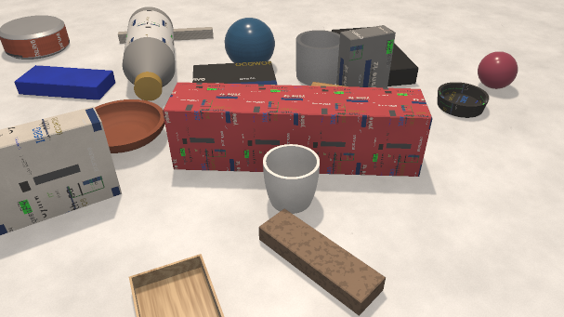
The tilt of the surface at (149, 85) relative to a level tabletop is 90 degrees.
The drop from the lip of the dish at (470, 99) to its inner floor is 13 mm.
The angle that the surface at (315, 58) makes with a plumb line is 0 degrees.
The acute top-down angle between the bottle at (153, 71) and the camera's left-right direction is 78 degrees.
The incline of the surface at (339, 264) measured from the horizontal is 0 degrees.
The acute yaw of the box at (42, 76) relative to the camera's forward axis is 82 degrees.
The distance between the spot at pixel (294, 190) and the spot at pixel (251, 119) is 78 mm.
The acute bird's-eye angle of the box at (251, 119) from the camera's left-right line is 3 degrees.
